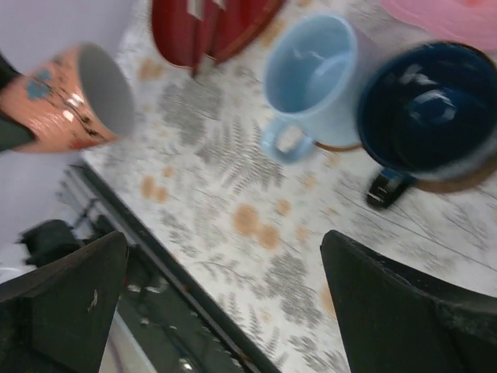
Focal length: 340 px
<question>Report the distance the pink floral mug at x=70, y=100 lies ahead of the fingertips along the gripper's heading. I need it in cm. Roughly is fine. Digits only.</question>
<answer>13</answer>
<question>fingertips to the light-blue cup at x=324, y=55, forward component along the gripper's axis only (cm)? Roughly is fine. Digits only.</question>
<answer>23</answer>
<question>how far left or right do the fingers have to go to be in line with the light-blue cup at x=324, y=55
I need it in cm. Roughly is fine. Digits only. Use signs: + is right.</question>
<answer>10</answer>
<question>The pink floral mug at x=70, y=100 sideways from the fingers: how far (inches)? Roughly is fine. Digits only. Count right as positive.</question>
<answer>-4</answer>
